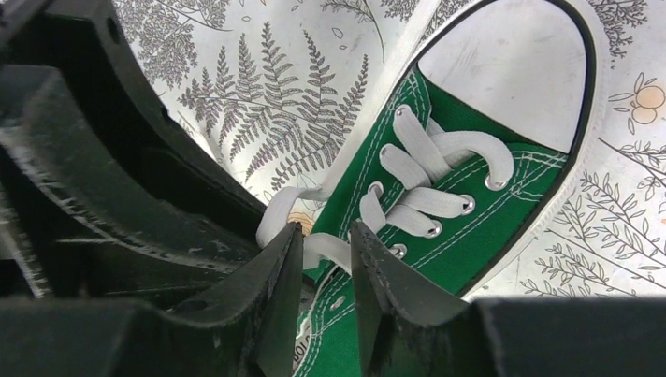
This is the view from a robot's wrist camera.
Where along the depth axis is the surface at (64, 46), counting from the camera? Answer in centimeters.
10.3 cm
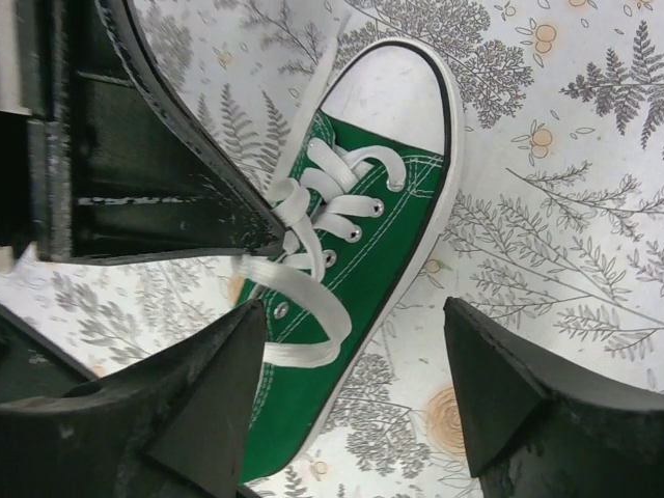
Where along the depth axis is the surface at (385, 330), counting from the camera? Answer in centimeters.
26.4 cm
